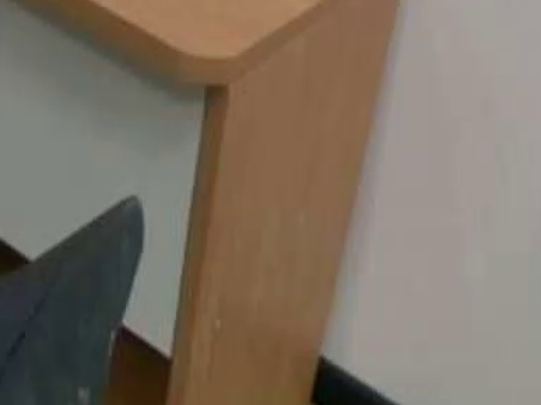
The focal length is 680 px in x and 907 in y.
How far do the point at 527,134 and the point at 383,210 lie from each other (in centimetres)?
17.6

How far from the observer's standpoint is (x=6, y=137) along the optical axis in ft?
1.530

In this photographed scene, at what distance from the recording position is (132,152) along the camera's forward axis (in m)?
0.418

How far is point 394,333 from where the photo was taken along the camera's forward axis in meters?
0.809

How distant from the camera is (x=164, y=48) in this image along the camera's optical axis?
362 mm

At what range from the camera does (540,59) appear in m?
0.623

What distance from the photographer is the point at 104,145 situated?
42.8 centimetres

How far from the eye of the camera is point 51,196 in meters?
0.465

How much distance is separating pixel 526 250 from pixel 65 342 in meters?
0.662

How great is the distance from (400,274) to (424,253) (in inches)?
1.46

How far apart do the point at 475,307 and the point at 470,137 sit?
15.2 centimetres

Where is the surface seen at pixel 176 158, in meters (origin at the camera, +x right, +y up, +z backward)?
(-0.052, 0.019, -0.403)

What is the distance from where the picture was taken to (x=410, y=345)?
80.4 centimetres

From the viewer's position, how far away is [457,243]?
2.396 feet

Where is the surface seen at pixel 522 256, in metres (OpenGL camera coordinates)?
(0.265, -0.044, -0.697)

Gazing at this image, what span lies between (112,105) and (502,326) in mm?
496

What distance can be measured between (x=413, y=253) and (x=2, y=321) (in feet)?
2.281

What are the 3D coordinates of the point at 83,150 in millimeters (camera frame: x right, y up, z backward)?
(-113, 25, -437)

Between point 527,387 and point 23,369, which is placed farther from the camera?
point 527,387
